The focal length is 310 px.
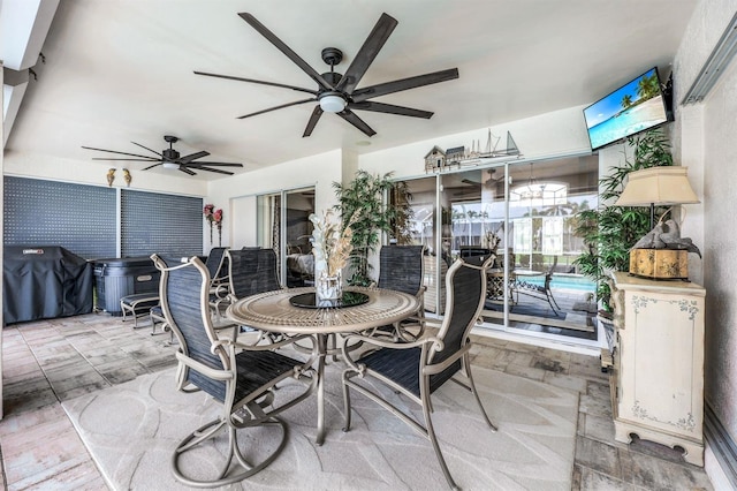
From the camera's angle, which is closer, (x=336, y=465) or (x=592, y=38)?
(x=336, y=465)

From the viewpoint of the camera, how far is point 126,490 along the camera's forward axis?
1489 millimetres

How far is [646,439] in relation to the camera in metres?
1.84

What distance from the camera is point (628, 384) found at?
6.12 feet

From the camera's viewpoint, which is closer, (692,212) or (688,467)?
(688,467)

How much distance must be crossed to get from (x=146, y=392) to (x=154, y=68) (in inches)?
108

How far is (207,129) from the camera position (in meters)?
4.22

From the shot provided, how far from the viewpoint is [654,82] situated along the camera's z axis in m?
2.54

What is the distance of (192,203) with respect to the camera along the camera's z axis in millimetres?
7461

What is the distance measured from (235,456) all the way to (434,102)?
139 inches

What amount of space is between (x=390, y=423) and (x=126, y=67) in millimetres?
3610

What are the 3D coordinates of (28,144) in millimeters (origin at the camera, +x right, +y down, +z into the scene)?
(-5282, -1564, 4789)

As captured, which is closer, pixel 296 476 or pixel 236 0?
pixel 296 476

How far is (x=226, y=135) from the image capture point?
4480mm

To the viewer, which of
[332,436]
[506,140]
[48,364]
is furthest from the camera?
[506,140]

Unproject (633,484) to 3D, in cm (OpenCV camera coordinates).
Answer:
(132, 119, 154)

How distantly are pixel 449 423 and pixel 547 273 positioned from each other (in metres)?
3.14

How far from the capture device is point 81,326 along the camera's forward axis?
441 centimetres

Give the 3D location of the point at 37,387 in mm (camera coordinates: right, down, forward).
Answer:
(-2739, 1177, 2553)

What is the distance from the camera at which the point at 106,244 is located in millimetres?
6098

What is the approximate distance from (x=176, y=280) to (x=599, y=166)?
4.14 meters

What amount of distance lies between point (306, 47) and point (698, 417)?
3.47 m

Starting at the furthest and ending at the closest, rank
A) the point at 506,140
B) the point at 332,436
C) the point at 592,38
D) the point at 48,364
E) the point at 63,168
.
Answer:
the point at 63,168 > the point at 506,140 > the point at 48,364 > the point at 592,38 > the point at 332,436
